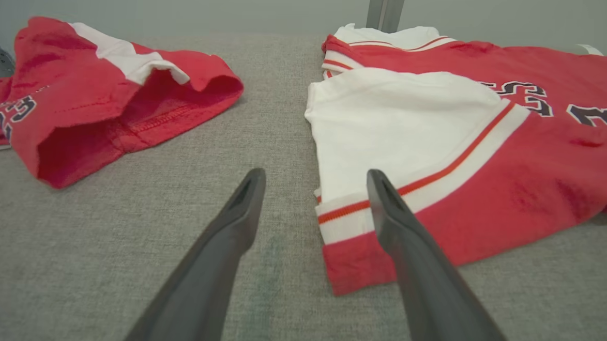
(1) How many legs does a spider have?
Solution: Eight legs
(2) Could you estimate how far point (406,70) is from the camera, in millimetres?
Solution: about 231 mm
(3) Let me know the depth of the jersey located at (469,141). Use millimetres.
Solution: about 151 mm
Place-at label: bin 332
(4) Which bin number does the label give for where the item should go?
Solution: Bin 332
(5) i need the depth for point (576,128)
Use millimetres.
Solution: about 156 mm
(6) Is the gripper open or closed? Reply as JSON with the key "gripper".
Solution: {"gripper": "open"}
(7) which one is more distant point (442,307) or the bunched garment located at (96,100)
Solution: the bunched garment located at (96,100)
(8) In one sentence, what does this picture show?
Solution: It shows a robot gripper's dark fingers over a grey surface where red and white sports-style clothes are lying.
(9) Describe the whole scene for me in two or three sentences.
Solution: Two red and white garments with dark lettering lie loosely crumpled on a grey, fabric-like surface, one on the left and one on the right. Two dark gripper fingers reach in from the bottom of the view. A pale wall or panel is visible behind the surface.
